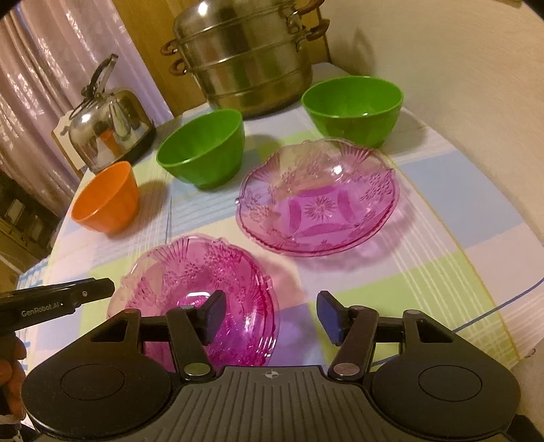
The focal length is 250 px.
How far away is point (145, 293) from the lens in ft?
0.678

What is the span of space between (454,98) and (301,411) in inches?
16.48

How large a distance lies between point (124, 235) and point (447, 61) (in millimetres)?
603

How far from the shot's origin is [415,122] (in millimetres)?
358

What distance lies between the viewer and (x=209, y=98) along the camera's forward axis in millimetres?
495

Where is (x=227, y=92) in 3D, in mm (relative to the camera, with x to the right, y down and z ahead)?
(-86, -287, 453)

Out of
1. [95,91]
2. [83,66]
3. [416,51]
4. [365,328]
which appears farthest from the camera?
[83,66]

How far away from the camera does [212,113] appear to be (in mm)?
408

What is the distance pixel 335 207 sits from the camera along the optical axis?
0.988ft

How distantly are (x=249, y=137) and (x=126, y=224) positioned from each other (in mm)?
285

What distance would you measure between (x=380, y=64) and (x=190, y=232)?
0.501m

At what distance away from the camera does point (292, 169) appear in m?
0.341

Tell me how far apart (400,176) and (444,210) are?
78 mm

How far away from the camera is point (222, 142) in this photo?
322 millimetres

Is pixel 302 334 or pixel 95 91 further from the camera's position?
pixel 95 91

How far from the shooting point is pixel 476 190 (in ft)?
0.813

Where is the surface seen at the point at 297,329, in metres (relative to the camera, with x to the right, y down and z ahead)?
(0.026, 0.090, 0.228)

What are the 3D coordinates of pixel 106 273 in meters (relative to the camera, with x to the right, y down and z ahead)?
(-0.276, 0.066, 0.361)

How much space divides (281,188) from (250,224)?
0.085 metres

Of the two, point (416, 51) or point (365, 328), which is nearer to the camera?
point (365, 328)

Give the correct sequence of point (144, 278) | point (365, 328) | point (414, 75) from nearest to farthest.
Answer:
1. point (365, 328)
2. point (144, 278)
3. point (414, 75)

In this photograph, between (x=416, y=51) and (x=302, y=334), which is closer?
(x=302, y=334)

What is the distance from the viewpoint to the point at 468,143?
27.6 centimetres
